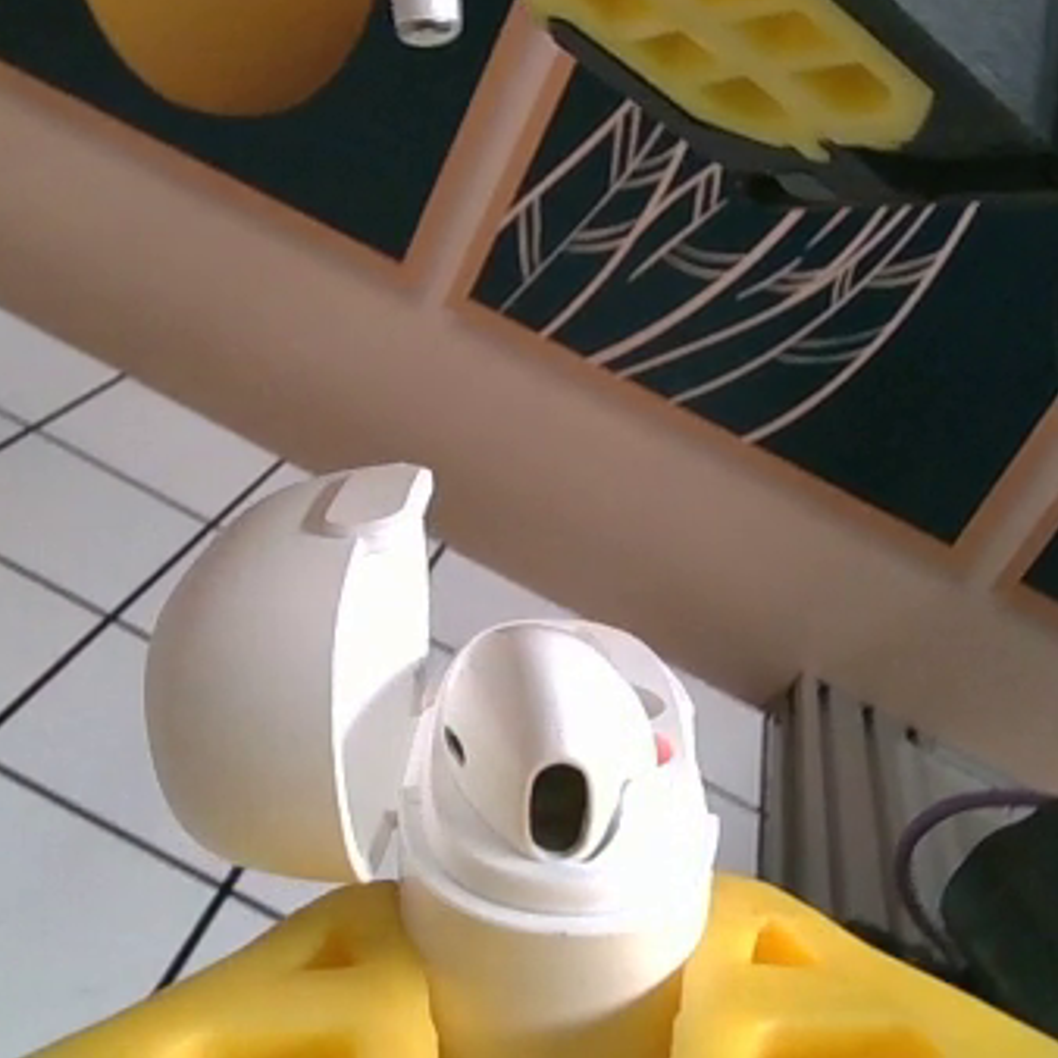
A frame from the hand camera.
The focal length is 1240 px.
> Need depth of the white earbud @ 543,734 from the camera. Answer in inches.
2.9
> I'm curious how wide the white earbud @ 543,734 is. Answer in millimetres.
15
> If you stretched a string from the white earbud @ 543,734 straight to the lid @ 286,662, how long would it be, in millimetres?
17
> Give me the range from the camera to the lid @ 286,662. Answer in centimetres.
7.8
